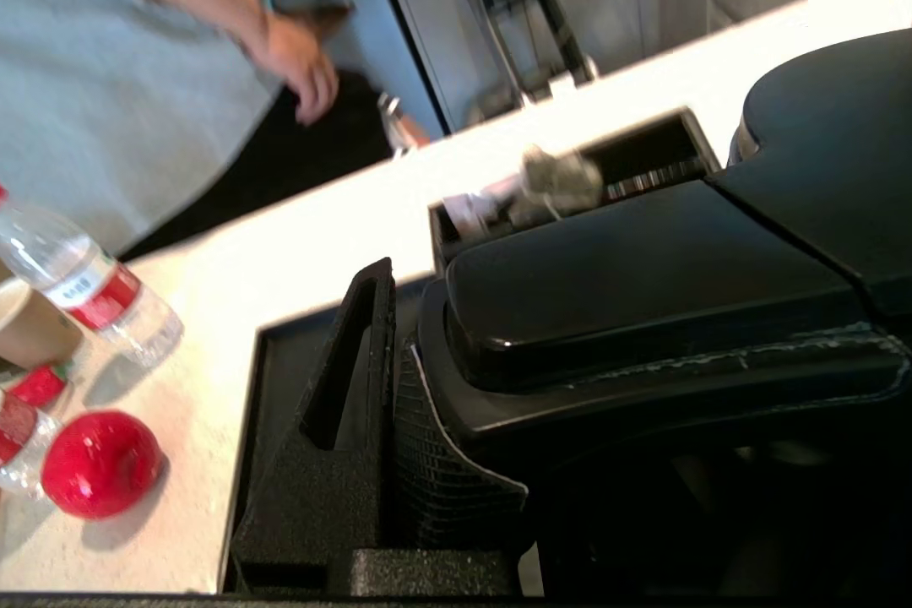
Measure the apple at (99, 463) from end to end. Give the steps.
Actual span ≈ 7.7 cm
Edge pixels: (63, 427), (138, 502)
Span in the image = √((138 − 63)² + (502 − 427)²) = 106 px
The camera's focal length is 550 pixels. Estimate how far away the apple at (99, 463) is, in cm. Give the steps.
Depth = focal length × actual span / span in the image = 550 × 7.7 / 106 = 40.0 cm
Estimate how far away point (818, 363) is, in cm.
6.1
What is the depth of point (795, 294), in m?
0.06
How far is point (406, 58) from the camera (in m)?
1.67
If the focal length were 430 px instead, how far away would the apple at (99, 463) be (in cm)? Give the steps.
Depth = focal length × actual span / span in the image = 430 × 7.7 / 106 = 31.2 cm
